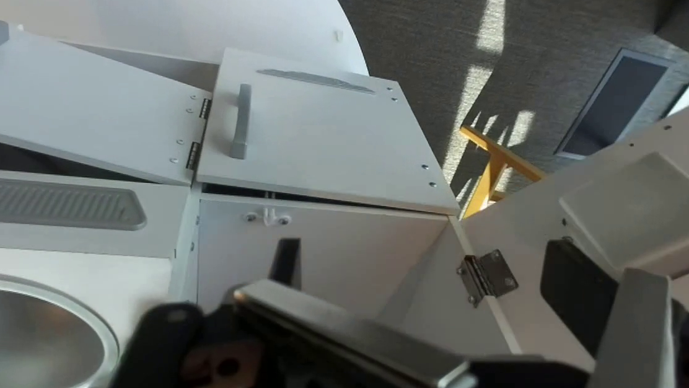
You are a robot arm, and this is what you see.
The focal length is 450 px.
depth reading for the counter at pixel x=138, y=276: 334 millimeters
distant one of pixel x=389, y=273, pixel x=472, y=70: pixel x=472, y=70
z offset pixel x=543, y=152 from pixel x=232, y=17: 1043 millimeters
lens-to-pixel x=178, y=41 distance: 657 millimeters
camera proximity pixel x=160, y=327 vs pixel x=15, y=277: pixel x=160, y=327
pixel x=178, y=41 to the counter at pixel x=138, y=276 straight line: 438 millimeters
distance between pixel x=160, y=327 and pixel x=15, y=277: 293 millimeters
